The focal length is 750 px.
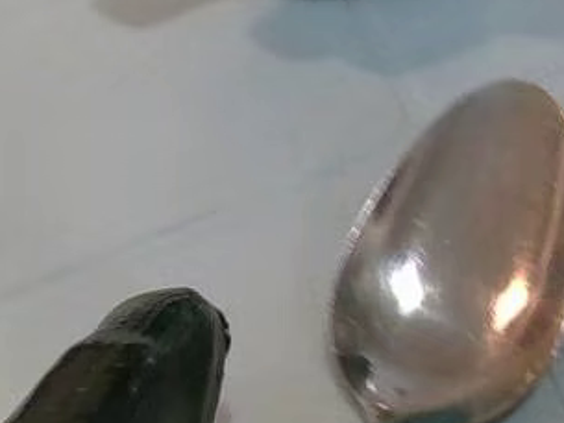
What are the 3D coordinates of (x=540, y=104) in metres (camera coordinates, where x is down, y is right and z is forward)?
(-0.019, 0.046, 0.130)

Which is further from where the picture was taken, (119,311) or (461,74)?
(461,74)

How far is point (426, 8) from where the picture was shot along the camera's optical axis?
187 mm

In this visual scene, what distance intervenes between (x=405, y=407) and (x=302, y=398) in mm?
17

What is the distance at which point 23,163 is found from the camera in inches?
6.79

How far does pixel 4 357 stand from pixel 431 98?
3.87 inches

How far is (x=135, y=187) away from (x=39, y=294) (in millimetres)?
29

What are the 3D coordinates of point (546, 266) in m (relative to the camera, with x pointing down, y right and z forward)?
(0.009, 0.042, 0.114)

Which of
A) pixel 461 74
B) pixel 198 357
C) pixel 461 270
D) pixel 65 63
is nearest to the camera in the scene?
pixel 198 357

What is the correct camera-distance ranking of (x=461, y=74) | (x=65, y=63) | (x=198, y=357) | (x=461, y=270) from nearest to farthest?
(x=198, y=357) < (x=461, y=270) < (x=461, y=74) < (x=65, y=63)

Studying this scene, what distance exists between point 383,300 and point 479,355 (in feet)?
0.06

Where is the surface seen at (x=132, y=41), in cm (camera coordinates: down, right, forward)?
(-4.1, -3.6, 19.7)

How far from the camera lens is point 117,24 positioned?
0.666ft

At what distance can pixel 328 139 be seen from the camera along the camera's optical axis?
0.16 metres

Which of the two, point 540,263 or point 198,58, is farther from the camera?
point 198,58

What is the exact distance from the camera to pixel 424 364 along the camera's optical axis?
0.376ft

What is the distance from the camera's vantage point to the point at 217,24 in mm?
196

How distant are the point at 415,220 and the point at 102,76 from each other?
0.314ft

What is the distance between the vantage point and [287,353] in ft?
0.41

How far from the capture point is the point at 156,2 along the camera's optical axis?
0.21m

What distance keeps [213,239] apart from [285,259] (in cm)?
1.6

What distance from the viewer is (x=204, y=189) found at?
157 mm
